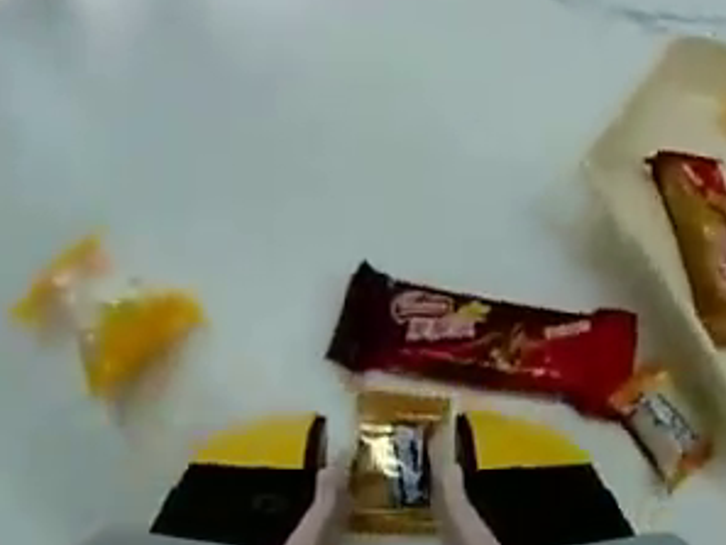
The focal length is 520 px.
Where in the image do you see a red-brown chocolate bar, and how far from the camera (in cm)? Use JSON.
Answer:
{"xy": [482, 338], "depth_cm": 15.3}

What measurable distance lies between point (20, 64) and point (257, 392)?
0.323m

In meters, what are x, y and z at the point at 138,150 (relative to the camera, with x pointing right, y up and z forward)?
(-0.111, 0.056, 0.233)

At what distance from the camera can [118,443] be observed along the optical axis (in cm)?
15.6

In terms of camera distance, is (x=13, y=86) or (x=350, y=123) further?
(x=13, y=86)

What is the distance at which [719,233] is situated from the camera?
153 millimetres

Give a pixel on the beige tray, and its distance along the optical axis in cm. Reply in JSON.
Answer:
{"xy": [653, 96], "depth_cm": 18.9}

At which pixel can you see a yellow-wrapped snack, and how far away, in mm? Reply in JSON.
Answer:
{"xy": [103, 311], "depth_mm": 161}

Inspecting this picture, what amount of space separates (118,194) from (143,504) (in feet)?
0.453

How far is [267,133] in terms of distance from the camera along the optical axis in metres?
0.229

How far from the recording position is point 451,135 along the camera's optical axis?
217 millimetres

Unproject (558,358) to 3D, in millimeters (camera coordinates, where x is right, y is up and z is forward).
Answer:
(58, -27, 147)

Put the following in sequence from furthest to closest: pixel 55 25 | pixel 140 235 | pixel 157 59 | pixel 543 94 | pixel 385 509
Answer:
pixel 55 25
pixel 157 59
pixel 543 94
pixel 140 235
pixel 385 509

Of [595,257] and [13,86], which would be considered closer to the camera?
[595,257]

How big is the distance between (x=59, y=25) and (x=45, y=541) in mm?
372

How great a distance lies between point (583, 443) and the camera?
0.143 m

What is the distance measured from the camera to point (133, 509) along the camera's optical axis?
0.472 feet

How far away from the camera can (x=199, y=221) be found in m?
0.205

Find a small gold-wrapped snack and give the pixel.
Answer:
(397, 465)

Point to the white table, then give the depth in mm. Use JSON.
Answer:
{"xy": [336, 57], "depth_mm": 258}

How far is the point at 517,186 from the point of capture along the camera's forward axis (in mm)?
197

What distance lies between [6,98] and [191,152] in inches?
7.27
